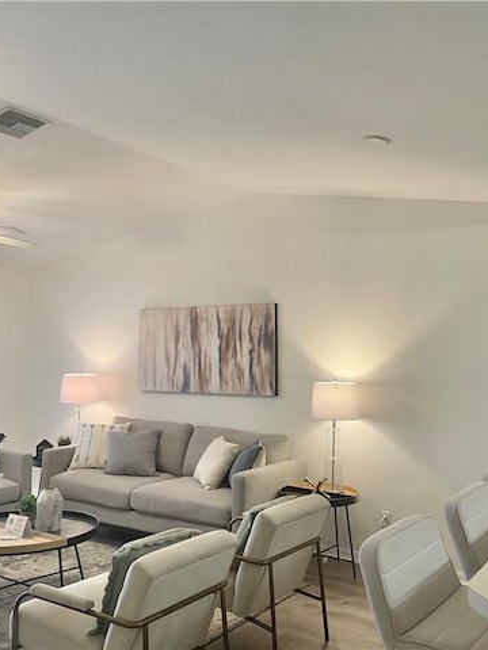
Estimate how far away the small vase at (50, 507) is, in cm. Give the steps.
Edges: (51, 487), (47, 533)
Real span ≈ 27.5 cm
Apparent span = sqrt((51 - 47)^2 + (533 - 487)^2) = 46 px
Focal length ≈ 660 px
Distance = focal length * real span / apparent span = 660 * 27.5 / 46 = 394.6 cm
